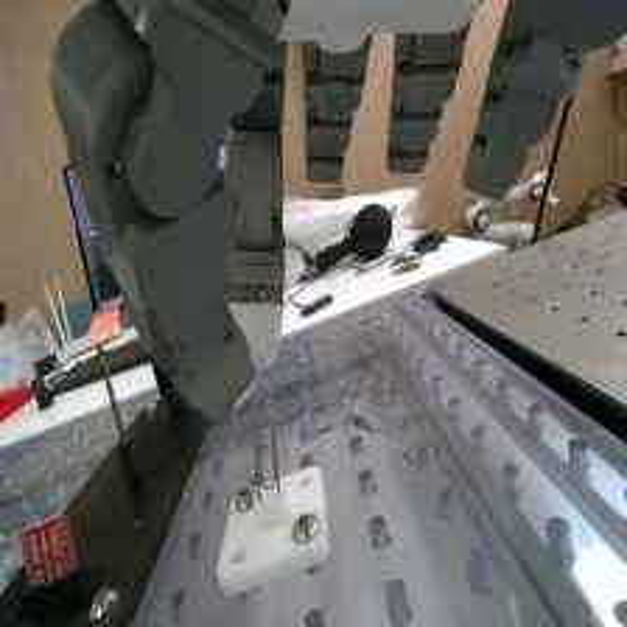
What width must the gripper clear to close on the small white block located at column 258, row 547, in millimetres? About 27 mm, judging by the image.
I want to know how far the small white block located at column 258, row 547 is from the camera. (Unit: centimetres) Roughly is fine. It's 13 cm away.
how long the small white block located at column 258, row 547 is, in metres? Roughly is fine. Best guess, 0.04 m.
